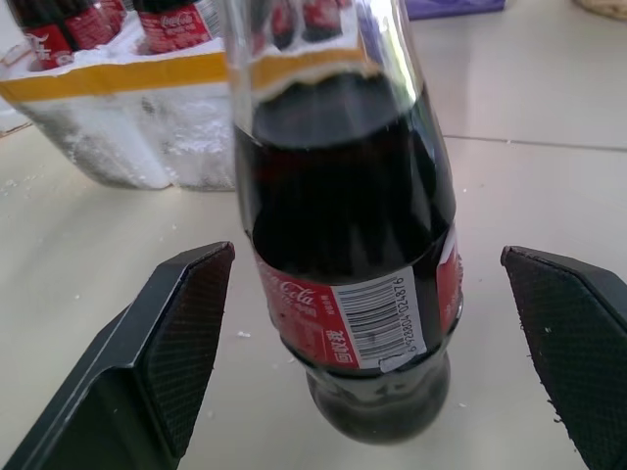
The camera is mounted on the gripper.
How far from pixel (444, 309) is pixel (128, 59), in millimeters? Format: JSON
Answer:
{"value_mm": 215}
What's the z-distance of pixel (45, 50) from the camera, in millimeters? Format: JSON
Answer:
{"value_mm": 241}
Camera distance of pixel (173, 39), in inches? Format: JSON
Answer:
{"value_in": 9}
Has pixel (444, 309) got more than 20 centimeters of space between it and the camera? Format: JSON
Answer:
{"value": false}
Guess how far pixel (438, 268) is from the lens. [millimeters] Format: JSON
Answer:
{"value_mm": 84}
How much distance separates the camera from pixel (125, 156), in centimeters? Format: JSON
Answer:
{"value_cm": 27}
